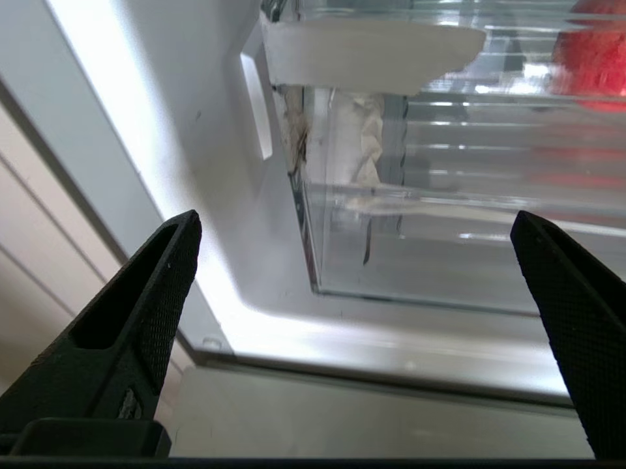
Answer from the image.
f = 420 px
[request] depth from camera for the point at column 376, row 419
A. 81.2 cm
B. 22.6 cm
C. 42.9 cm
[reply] B
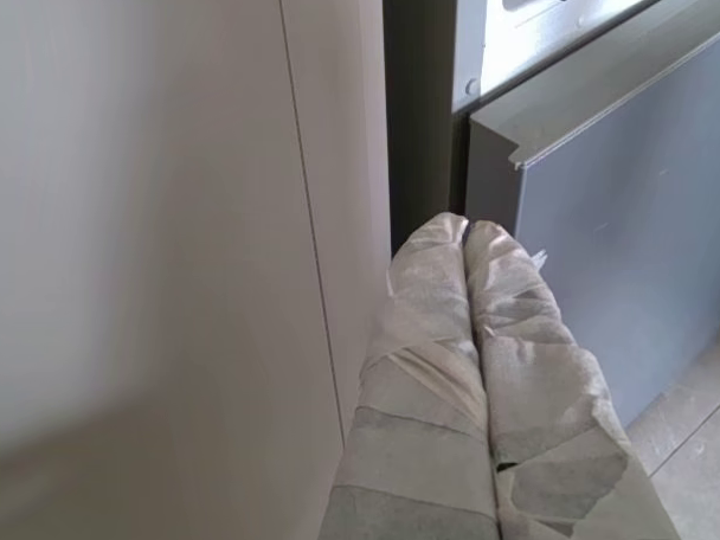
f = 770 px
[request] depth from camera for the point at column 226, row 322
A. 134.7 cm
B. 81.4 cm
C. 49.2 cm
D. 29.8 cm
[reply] C
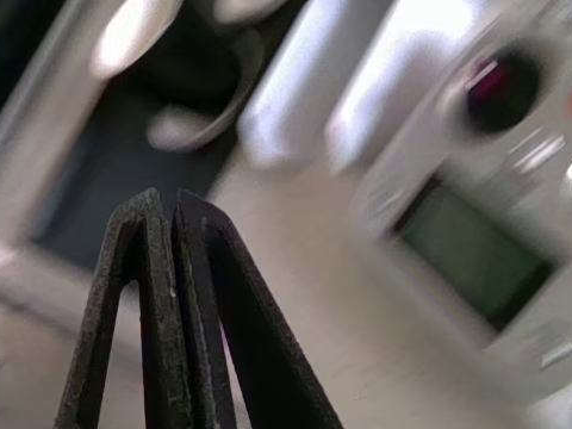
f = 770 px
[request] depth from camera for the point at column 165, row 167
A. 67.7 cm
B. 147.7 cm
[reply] A
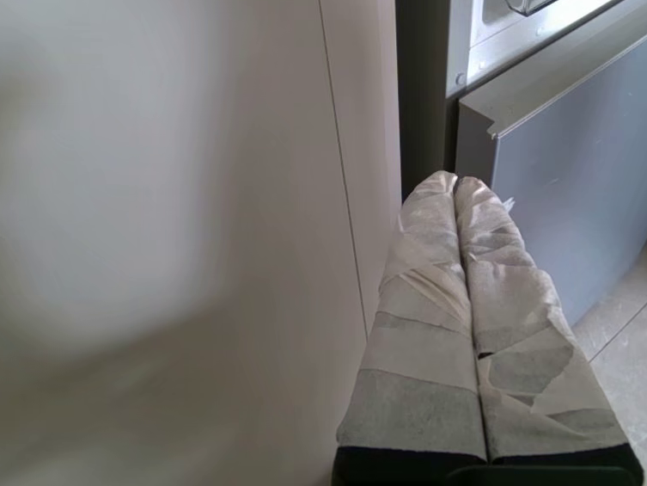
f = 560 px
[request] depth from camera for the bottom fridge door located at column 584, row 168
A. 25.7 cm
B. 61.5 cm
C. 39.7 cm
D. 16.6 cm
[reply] B
